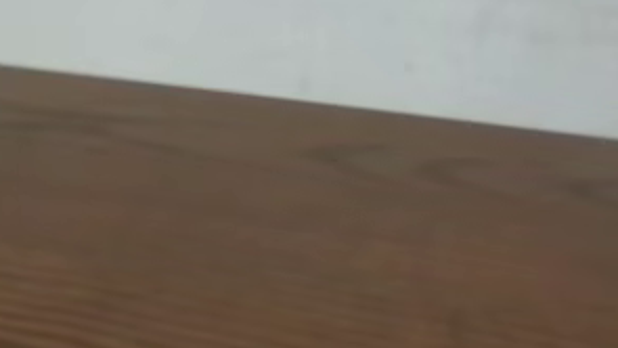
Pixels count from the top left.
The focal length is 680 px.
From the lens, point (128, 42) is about 61.7 centimeters away.
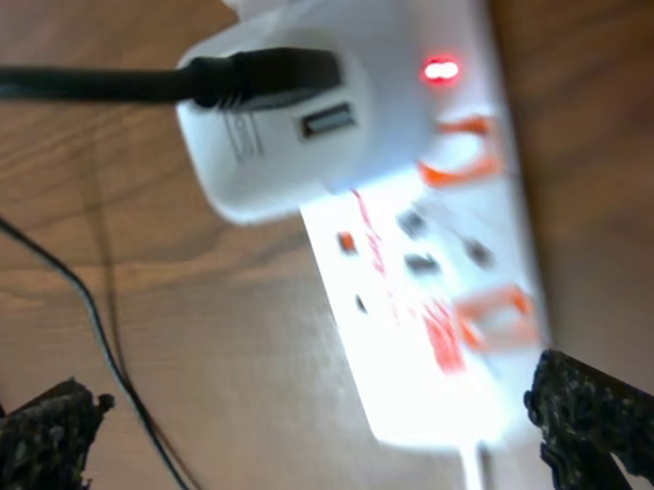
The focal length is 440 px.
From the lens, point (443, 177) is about 13.1 centimeters away.
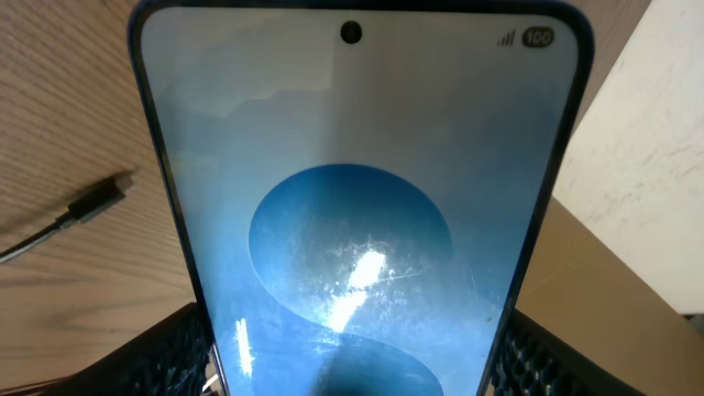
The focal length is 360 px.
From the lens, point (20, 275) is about 19.3 centimeters away.
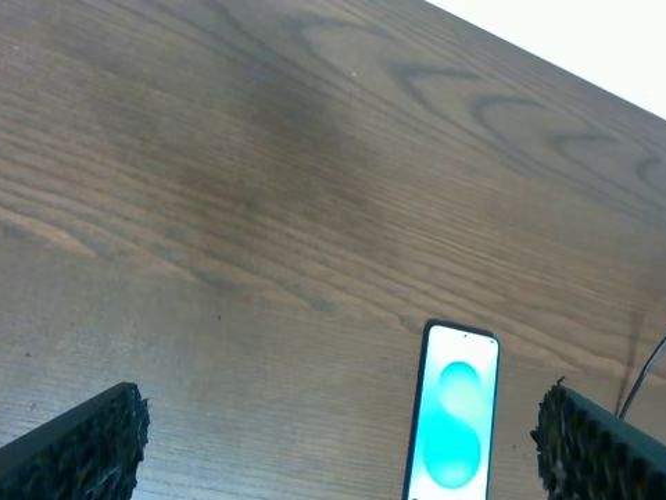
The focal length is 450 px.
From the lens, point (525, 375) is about 42.1 centimeters away.
